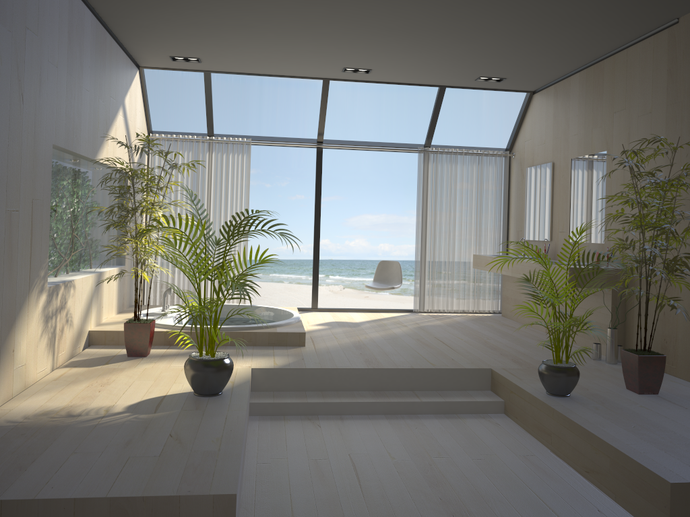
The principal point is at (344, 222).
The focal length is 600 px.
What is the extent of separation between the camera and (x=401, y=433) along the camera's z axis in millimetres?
3852

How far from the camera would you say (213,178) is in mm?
7222

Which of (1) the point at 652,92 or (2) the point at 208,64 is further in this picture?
(2) the point at 208,64

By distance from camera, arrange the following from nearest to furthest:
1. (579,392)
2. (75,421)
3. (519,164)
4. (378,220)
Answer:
(75,421), (579,392), (519,164), (378,220)

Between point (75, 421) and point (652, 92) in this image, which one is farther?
point (652, 92)

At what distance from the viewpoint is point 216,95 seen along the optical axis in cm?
1708

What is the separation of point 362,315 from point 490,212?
211 centimetres

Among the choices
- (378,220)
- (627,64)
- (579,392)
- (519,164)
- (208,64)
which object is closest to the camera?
(579,392)

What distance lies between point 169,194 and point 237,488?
5.24 m

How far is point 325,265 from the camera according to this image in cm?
1776

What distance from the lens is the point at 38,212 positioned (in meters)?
3.83

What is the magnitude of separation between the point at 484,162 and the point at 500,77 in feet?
4.60

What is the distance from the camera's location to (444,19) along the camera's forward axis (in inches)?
189

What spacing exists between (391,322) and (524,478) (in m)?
3.57

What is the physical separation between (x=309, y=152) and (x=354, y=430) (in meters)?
14.3

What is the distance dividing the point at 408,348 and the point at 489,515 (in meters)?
2.54

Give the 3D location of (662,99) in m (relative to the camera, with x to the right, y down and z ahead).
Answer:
(2.54, -0.99, 4.78)

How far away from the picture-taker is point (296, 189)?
17663mm

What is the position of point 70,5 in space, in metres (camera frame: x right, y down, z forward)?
(-1.98, -1.56, 4.29)

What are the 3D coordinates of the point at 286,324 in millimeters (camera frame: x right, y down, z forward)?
(-549, 951, 5552)

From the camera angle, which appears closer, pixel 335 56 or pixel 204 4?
pixel 204 4

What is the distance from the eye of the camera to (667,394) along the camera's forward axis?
13.2 feet

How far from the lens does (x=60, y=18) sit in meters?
4.10
